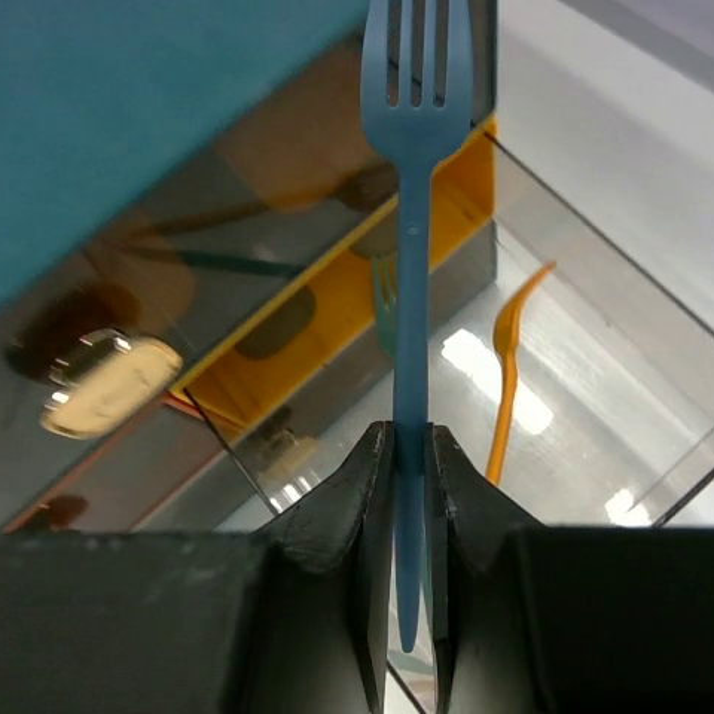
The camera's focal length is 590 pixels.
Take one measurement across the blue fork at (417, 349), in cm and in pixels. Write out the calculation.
Real size: about 12.8 cm
Edge pixels: (417, 104), (417, 628)
Size in pixels = 628 - 104 = 524 px
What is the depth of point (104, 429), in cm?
17.5
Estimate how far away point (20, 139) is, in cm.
15.5
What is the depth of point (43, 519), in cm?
21.6
